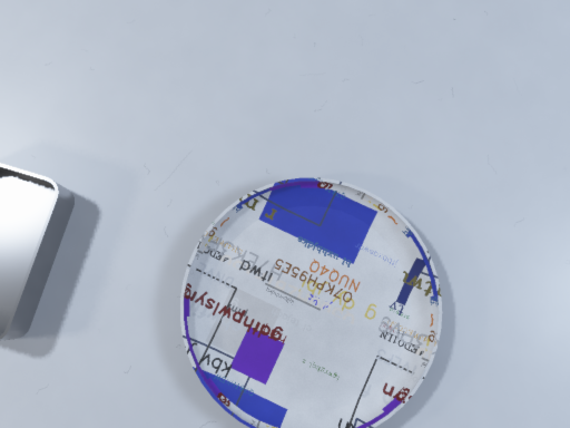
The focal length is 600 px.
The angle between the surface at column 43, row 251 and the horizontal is 89°.
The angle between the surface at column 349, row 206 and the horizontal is 24°.
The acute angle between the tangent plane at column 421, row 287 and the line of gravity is 60°.
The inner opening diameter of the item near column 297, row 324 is 18 centimeters.
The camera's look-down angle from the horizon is 81°.
